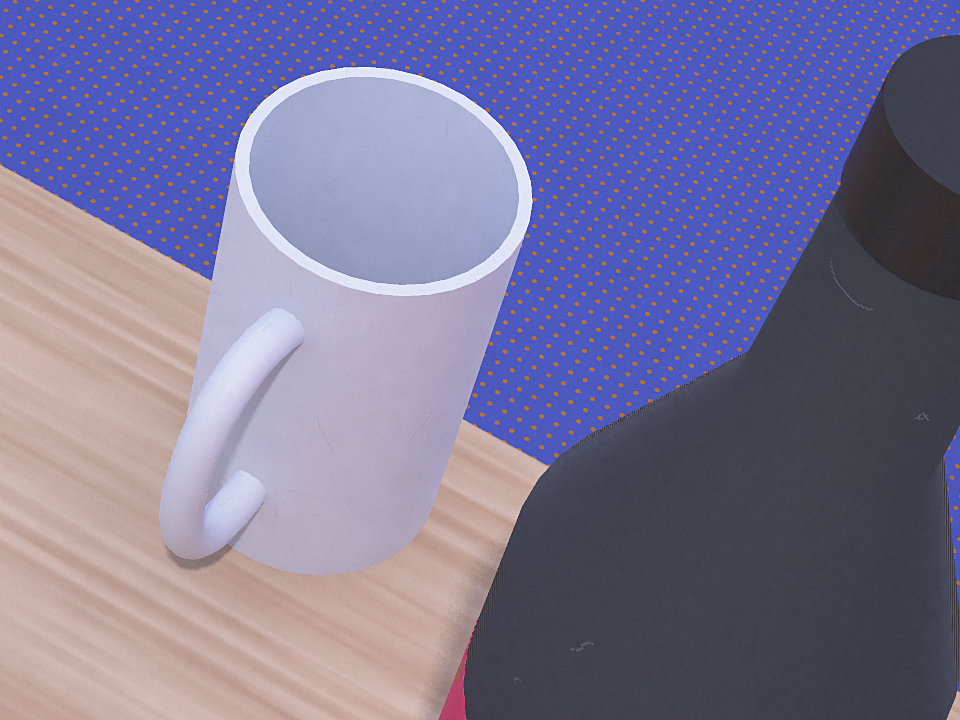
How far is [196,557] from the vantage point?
0.56 meters

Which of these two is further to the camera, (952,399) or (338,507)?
(338,507)

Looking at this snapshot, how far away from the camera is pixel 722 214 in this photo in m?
1.86

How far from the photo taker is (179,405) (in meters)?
0.62

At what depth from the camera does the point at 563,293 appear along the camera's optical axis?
1784 millimetres

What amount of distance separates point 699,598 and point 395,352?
0.18 m

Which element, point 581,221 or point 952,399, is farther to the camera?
point 581,221

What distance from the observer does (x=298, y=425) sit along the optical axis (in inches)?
21.82

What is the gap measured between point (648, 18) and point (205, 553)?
1469 mm

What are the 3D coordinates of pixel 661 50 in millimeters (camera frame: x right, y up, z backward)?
(146, 249, -1959)

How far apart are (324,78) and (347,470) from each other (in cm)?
9.1

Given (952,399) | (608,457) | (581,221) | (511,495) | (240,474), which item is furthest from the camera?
(581,221)

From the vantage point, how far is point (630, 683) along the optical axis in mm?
366

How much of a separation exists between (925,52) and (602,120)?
159.6cm

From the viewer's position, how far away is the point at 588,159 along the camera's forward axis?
1.87 metres

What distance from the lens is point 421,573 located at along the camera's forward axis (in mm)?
608

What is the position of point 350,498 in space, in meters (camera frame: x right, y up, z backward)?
(-0.031, -0.033, -0.576)

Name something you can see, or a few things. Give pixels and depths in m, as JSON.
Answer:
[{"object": "mug", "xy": [335, 337], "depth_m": 0.527}]
